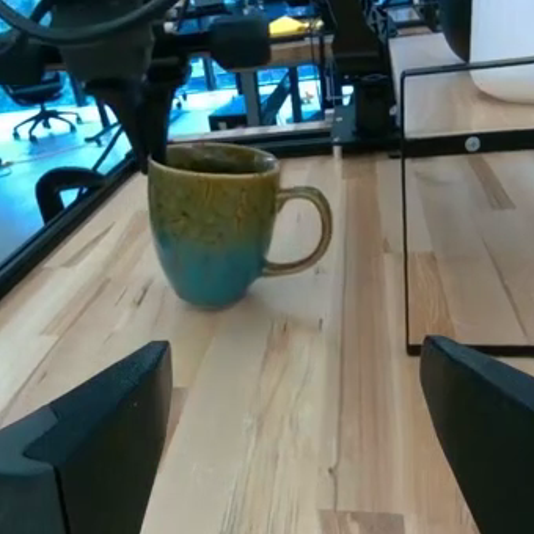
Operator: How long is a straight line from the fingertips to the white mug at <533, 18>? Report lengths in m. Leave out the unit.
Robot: 0.271
